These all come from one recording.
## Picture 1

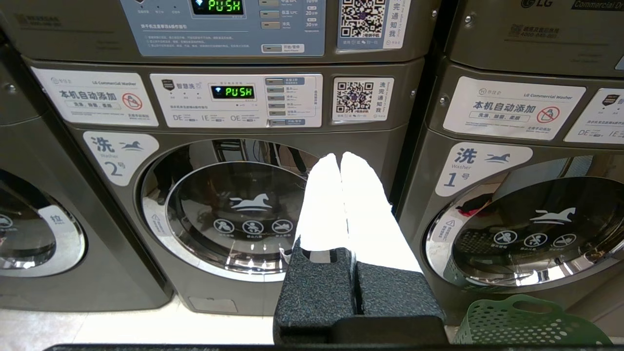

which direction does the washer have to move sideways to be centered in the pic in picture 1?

left

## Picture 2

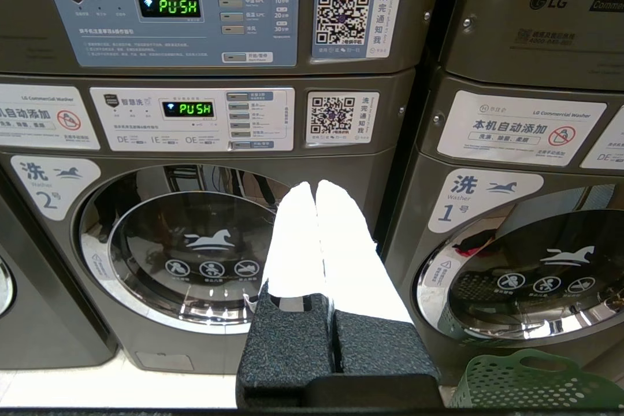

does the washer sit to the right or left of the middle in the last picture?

right

